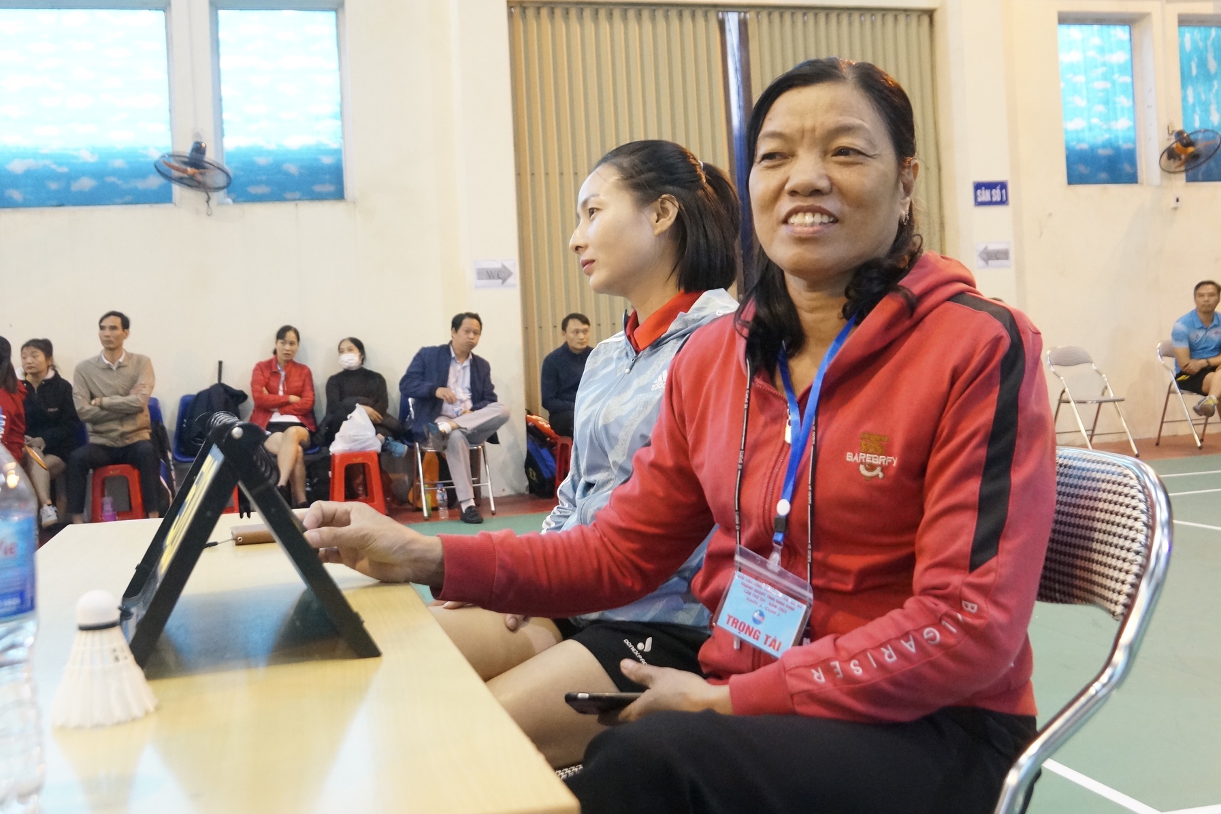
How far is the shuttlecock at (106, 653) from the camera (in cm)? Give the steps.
Edge pixels: (101, 589), (101, 726)
Real size ≈ 8.5 cm
Size in the image = 726 − 589 = 137 px
Focal length ≈ 1250 px
Depth = focal length × real size / size in the image = 1250 × 8.5 / 137 = 77.6 cm
